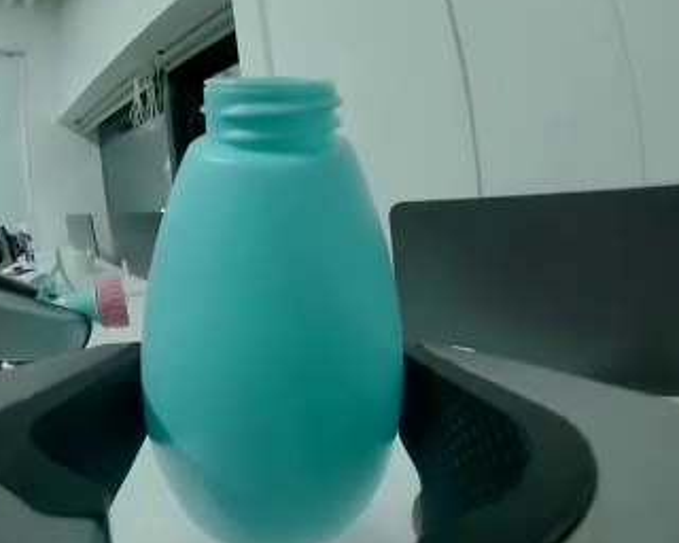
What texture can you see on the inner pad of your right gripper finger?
The dark pad has a grid-like pattern of small bumps or dimples.
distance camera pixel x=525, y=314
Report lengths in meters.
0.380
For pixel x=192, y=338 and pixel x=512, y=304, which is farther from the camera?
pixel x=512, y=304
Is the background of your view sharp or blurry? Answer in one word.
Blurry
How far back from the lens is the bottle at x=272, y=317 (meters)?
0.075
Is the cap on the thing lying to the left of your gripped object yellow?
No, it's pink.
